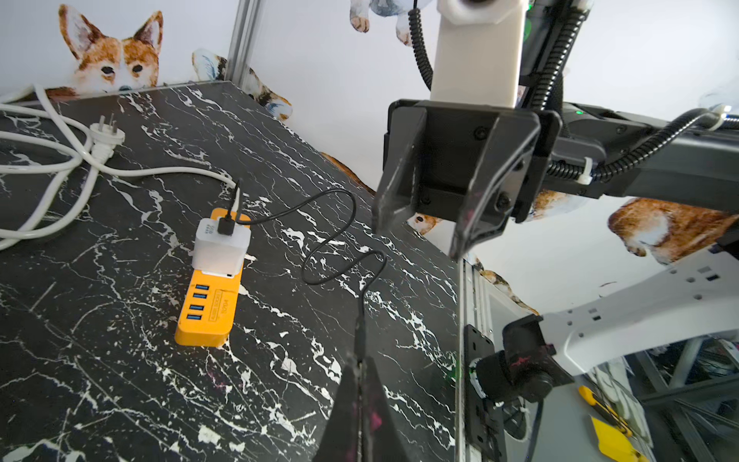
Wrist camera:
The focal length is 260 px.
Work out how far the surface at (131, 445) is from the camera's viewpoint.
8.1 in
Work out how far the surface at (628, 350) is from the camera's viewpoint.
12.2 in
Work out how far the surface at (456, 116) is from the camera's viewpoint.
5.5 in
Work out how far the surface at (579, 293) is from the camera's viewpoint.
24.8 in
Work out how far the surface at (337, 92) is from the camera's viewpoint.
23.6 in
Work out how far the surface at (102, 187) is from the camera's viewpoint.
12.4 in
